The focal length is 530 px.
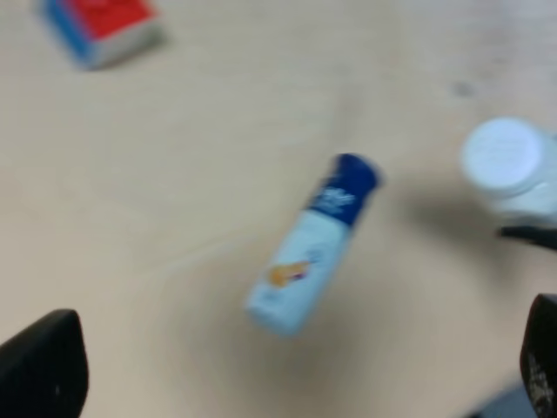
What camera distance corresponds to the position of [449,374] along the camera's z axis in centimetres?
45.7

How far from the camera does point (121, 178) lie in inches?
15.30

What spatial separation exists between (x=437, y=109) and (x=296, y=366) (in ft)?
0.930

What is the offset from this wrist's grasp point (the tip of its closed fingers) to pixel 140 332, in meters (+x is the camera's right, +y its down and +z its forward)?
(-0.103, 0.054, 0.247)

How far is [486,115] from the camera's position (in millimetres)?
548

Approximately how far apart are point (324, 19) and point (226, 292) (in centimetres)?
27.2

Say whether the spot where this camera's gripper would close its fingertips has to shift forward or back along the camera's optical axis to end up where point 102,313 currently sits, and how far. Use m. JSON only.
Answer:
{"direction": "forward", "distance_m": 0.240}

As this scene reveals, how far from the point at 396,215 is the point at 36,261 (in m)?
0.291

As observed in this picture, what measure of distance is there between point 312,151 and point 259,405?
21.0 centimetres

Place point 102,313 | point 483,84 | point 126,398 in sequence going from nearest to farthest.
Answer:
point 126,398
point 102,313
point 483,84

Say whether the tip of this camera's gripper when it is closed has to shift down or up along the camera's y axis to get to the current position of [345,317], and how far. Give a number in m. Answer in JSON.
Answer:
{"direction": "down", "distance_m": 0.055}

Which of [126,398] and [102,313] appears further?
[102,313]

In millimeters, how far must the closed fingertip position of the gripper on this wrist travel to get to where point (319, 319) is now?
303

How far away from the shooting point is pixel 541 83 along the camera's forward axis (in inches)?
23.41

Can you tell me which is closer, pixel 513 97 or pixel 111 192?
pixel 111 192

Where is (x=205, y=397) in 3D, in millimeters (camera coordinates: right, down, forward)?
(-55, 132, 379)

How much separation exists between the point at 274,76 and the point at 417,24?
179mm

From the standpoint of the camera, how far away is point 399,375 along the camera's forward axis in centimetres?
43.8

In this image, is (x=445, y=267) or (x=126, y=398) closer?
(x=126, y=398)

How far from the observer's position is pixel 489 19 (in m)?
0.587

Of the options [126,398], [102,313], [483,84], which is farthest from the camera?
[483,84]

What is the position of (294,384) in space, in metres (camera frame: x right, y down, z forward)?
(0.009, 0.131, 0.404)

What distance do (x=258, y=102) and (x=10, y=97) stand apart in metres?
0.187

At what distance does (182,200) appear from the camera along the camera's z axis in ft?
1.326

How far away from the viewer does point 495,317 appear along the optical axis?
0.360 feet

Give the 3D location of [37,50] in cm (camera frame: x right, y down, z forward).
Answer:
(-17.6, -11.6, 38.3)

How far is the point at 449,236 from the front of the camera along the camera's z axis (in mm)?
489
